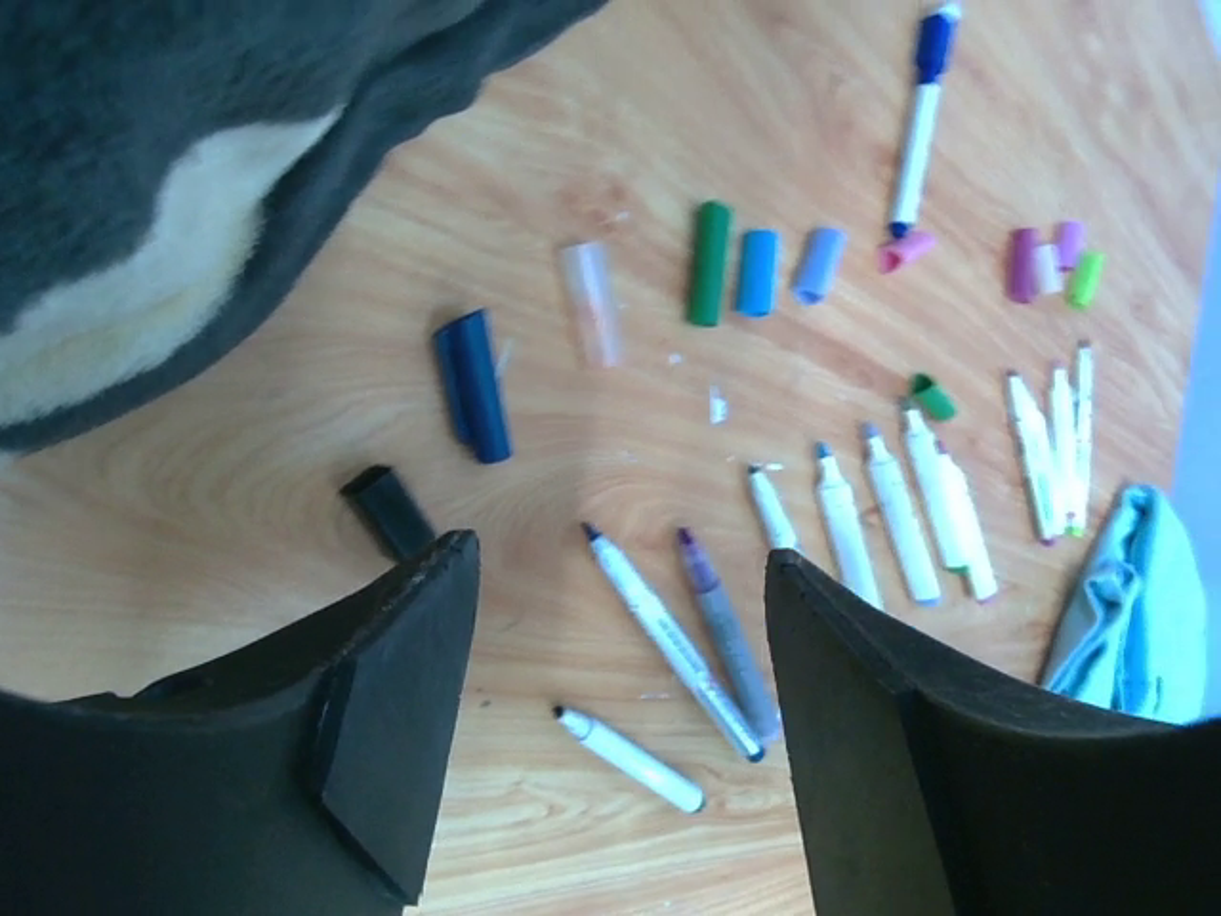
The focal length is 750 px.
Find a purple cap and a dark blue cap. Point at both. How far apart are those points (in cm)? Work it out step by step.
Purple cap: pixel (1071, 233), depth ≈ 46.1 cm
Dark blue cap: pixel (464, 342), depth ≈ 19.9 cm
Difference in the image plane ≈ 34.2 cm
Depth difference = 46.1 − 19.9 = 26.2 cm
Distance = √(difference in the image plane² + depth difference²) = √(34.2² + 26.2²) = 43.1 cm
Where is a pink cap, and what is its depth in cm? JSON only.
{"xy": [918, 243], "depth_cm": 34.5}
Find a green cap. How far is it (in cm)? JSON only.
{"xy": [926, 392], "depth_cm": 36.3}
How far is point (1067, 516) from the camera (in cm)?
50.3
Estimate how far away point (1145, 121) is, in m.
0.558
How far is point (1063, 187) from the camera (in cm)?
46.9
